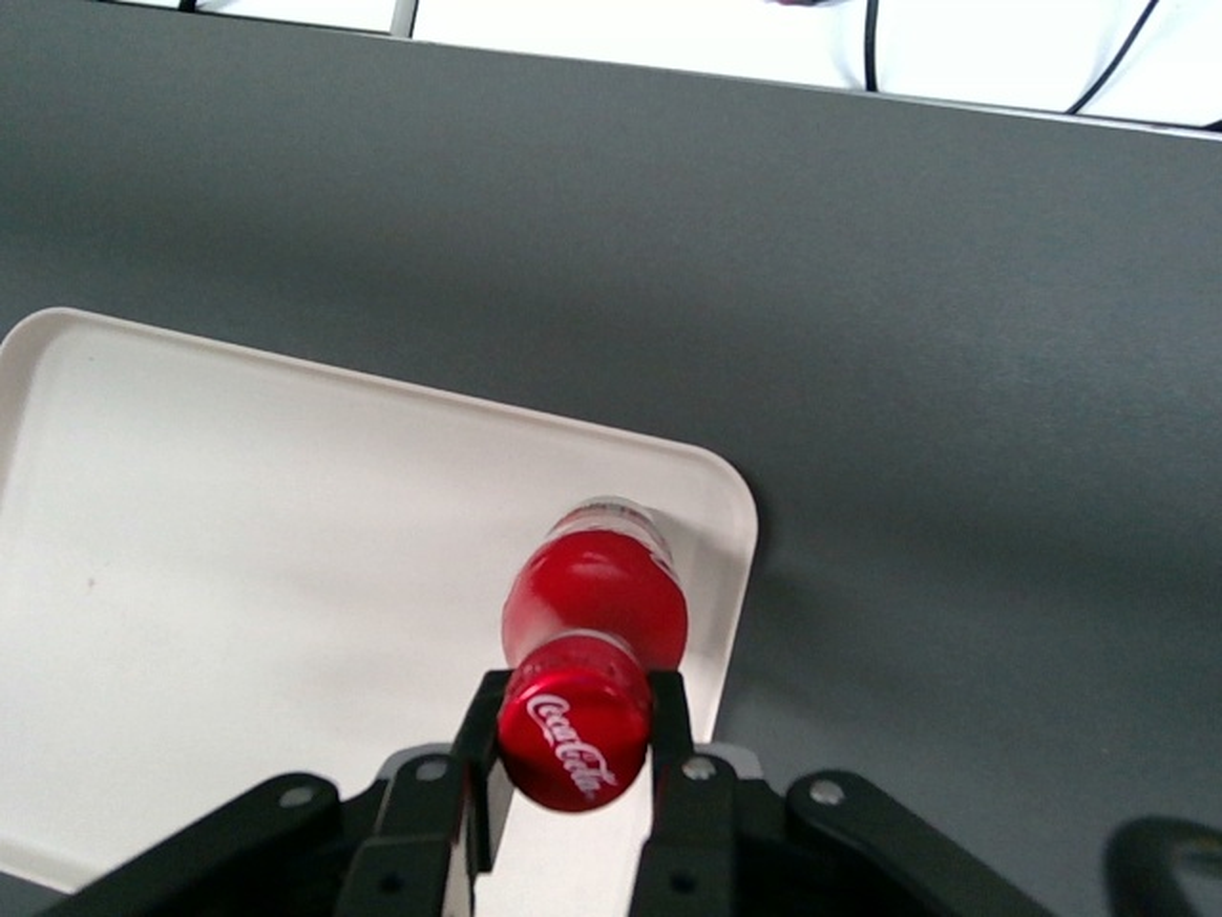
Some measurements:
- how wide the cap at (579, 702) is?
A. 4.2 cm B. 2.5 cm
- B. 2.5 cm
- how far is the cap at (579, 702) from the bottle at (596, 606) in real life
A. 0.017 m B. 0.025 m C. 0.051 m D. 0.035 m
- C. 0.051 m
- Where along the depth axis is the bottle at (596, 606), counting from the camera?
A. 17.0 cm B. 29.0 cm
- A. 17.0 cm
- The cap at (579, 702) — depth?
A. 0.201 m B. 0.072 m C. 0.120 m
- C. 0.120 m
